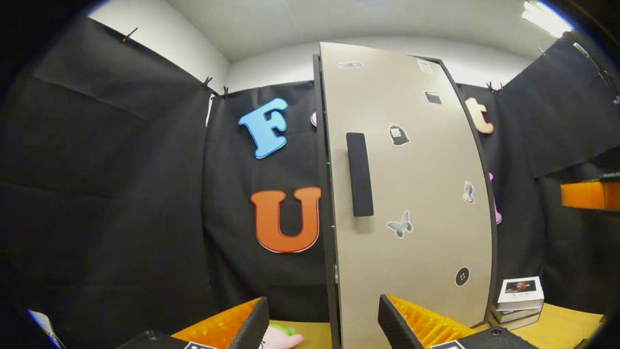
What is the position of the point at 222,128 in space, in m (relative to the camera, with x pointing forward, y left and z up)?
(1.078, 0.461, 0.282)

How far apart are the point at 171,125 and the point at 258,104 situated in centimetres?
46.6

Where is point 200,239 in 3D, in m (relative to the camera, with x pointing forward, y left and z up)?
(0.873, 0.507, -0.316)

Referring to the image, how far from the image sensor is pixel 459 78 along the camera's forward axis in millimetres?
1192

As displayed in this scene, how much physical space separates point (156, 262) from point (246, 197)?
20.24 inches

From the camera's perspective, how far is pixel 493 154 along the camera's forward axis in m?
0.794

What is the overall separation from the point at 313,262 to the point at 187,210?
1.982ft

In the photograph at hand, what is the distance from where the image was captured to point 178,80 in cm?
89.4

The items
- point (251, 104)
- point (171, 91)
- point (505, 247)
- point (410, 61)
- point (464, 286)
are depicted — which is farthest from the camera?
point (251, 104)

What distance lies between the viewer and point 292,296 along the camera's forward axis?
0.769 meters

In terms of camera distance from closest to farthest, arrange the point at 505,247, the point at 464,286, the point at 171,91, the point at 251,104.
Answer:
1. the point at 464,286
2. the point at 505,247
3. the point at 171,91
4. the point at 251,104

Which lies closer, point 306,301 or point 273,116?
point 306,301

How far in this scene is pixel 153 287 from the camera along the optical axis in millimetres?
589

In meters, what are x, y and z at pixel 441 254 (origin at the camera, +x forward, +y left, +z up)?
(0.328, -0.243, -0.162)

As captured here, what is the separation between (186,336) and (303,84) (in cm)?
123.2

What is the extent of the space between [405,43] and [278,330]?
2.194 meters

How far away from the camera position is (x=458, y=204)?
0.361 m

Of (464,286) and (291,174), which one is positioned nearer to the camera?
(464,286)

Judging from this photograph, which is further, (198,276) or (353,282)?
(198,276)

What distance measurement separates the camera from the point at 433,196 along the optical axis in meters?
0.362

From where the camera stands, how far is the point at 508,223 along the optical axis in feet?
2.198

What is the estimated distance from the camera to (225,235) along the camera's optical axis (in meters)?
0.900

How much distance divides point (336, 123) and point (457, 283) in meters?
0.423
